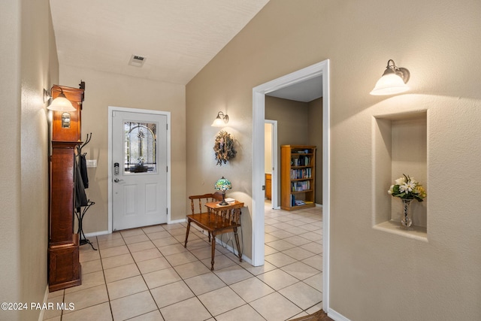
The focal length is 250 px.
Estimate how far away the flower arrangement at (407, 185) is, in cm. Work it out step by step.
Endpoints: (391, 184), (426, 197)
True size ≈ 25.1 cm
Apparent size = √((426 − 391)² + (197 − 184)²) = 37 px
Distance = focal length × true size ÷ apparent size = 250 × 25.1 ÷ 37 = 169.6 cm
